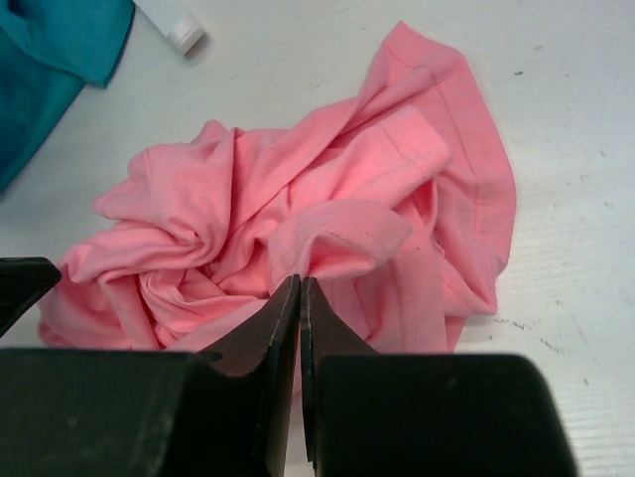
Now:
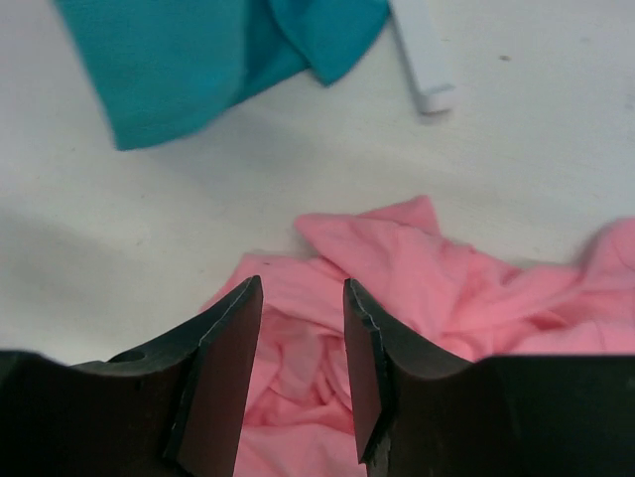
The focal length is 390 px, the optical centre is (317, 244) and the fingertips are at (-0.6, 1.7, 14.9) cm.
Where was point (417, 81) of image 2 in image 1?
[162, 32]
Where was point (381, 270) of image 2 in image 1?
[144, 194]
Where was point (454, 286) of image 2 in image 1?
[222, 170]
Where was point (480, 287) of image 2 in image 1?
[255, 158]
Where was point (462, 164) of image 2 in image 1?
[236, 76]
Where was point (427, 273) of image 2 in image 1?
[184, 171]
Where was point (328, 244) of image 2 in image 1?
[111, 205]
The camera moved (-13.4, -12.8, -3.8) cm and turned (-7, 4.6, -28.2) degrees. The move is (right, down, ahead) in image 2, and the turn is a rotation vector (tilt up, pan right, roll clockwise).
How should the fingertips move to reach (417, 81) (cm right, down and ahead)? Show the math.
In image 1: (162, 32)
Lens distortion: small
Without the rotation = (162, 32) rotated by (7, -4.6, 28.2) degrees = (257, -103)
Parallax in y = -103 - 81 = -184 px
Pixels from centre = -103 - 244 = -347 px
Depth = (focal length * move down - pixels from centre * move ahead) / parallax = (390 * (-12.8) - (-347) * (-3.8)) / (-184) = (-4992 - 1318.6) / (-184) = -6310.6 / (-184) = 34.3 cm
Right of the camera = (x - centre x) * depth / focal length = (417 - 317) * 34.3 / 390 = 8.8 cm
Down from the camera = (y - centre y) * depth / focal length = (81 - 244) * 34.3 / 390 = -14.3 cm
Offset = (right, down, depth) - fingertips = (8.8, -14.3, 34.3) - (-0.6, 1.7, 14.9) = (9.4, -16.0, 19.4) cm
Would closing now pinch that exact spot? no
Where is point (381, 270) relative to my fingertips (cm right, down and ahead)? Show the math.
In image 1: (144, 194)
Lens distortion: small
Without the rotation = (144, 194) rotated by (7, -4.6, 28.2) degrees = (159, 53)
Parallax in x = 159 - 381 = -222 px
Pixels from centre = 159 - 317 = -158 px
Depth = (focal length * move right - pixels from centre * move ahead) / parallax = (390 * (-13.4) - (-158) * (-3.8)) / (-222) = (-5226 - 600.4) / (-222) = -5826.4 / (-222) = 26.2 cm
Right of the camera = (x - centre x) * depth / focal length = (381 - 317) * 26.2 / 390 = 4.3 cm
Down from the camera = (y - centre y) * depth / focal length = (270 - 244) * 26.2 / 390 = 1.7 cm
Offset = (right, down, depth) - fingertips = (4.3, 1.7, 26.2) - (-0.6, 1.7, 14.9) = (4.9, 0.0, 11.3) cm
Would closing now pinch that exact spot? no
